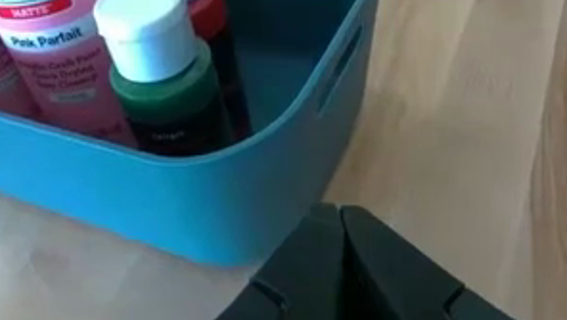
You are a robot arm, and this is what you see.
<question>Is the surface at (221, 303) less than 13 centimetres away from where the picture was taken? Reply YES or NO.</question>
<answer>NO</answer>
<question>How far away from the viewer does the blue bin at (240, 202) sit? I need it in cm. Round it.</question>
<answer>19 centimetres</answer>
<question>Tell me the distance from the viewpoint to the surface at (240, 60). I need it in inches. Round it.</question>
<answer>12 inches</answer>
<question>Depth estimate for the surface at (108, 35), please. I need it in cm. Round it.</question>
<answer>18 centimetres</answer>
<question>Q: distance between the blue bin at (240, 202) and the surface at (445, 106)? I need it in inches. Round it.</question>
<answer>5 inches</answer>
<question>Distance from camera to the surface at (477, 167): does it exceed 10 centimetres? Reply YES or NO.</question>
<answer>YES</answer>
